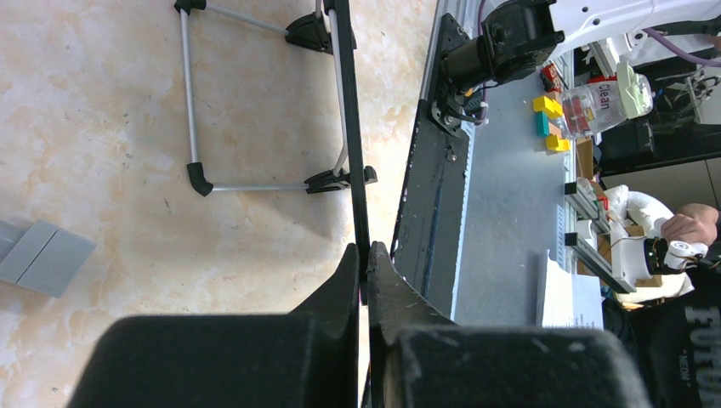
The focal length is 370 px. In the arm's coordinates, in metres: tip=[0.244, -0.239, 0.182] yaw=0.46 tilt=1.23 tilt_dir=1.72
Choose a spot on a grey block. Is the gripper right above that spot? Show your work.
Grey block: at (56, 265)
Where the gripper would land: (215, 270)
Error right in the image ≈ -0.094 m
Error up in the image ≈ -0.003 m
Image right, in the arm's axes = (cos(yaw), sin(yaw)) = (cos(0.46), sin(0.46)) = (0.896, 0.444)
Image up, in the arm's axes = (-sin(yaw), cos(yaw)) = (-0.444, 0.896)
Move = error right · image right + error up · image up = -0.094 · (0.896, 0.444) + (-0.003) · (-0.444, 0.896) = (-0.083, -0.044) m
Target = tip + move = (0.244, -0.239) + (-0.083, -0.044) = (0.161, -0.283) m
Length of the move = √((-0.083)² + (-0.044)²) = 0.094 m
Lined up (within 0.02 m)? 0.094 ≥ 0.02, so no
